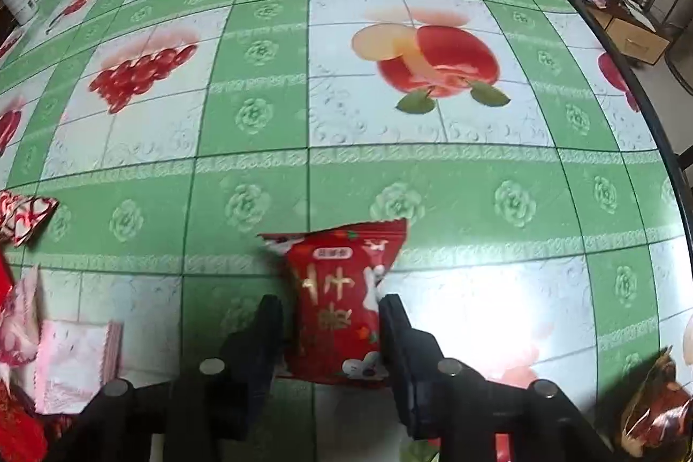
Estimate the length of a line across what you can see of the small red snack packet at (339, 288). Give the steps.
Real span ≈ 5.2 cm
Opposite edges: (333, 228), (350, 383)
Apparent span = √((350 − 333)² + (383 − 228)²) = 156 px
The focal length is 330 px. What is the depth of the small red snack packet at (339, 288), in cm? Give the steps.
Depth = focal length × real span ÷ apparent span = 330 × 5.2 ÷ 156 = 11.0 cm
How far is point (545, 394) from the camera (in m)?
0.06
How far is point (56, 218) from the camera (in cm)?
15.2
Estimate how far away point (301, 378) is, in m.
0.10
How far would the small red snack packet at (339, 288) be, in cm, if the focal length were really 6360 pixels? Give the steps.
Depth = focal length × real span ÷ apparent span = 6360 × 5.2 ÷ 156 = 212.0 cm
